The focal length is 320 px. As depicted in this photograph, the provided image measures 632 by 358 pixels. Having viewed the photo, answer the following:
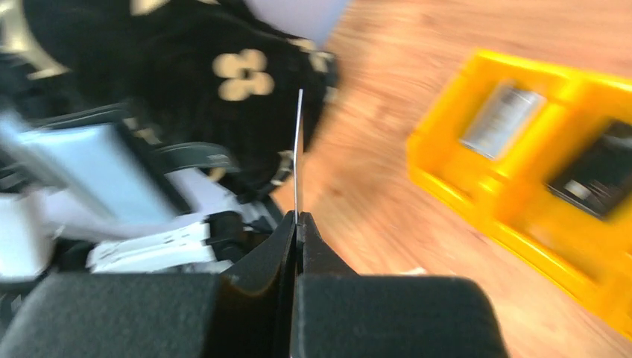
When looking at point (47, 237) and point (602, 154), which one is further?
point (47, 237)

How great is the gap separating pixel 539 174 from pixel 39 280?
69.6 centimetres

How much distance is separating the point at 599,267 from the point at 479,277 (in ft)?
0.36

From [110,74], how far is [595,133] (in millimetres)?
628

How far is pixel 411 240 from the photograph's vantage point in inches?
17.59

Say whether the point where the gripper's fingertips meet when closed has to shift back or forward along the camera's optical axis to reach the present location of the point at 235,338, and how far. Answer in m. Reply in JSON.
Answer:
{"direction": "back", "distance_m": 0.107}

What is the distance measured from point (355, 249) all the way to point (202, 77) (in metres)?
0.38

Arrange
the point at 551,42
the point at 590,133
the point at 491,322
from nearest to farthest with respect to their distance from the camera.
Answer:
the point at 491,322, the point at 590,133, the point at 551,42

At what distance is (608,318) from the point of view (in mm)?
259

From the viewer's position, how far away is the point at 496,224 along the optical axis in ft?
1.08

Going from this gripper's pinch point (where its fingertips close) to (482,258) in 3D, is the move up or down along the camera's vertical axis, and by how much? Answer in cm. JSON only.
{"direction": "down", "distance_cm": 7.6}

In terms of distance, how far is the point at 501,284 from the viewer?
13.78 inches

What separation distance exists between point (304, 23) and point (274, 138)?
325 millimetres

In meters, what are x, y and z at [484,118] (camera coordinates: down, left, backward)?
(-0.074, -0.219, -0.407)

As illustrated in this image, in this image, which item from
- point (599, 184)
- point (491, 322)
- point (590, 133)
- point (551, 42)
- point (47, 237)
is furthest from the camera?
point (47, 237)

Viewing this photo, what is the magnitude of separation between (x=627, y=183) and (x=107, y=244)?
0.70 meters

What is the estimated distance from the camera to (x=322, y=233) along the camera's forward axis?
0.58 metres

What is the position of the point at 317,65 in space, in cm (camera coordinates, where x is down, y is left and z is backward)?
(-24.4, -0.9, -69.9)

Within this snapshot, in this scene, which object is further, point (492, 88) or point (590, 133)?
point (492, 88)

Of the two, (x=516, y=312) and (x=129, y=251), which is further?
(x=129, y=251)

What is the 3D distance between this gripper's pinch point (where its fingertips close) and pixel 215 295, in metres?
0.12

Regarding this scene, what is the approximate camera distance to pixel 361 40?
0.70m

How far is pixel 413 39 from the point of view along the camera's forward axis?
58.2cm

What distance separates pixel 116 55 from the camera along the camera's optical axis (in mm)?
476

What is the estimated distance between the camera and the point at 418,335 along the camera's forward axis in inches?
1.19

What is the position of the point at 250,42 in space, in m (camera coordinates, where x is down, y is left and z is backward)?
(-0.245, 0.114, -0.583)

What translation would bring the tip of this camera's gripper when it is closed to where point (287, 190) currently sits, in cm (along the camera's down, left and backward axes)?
(1.0, 5.1, -55.9)
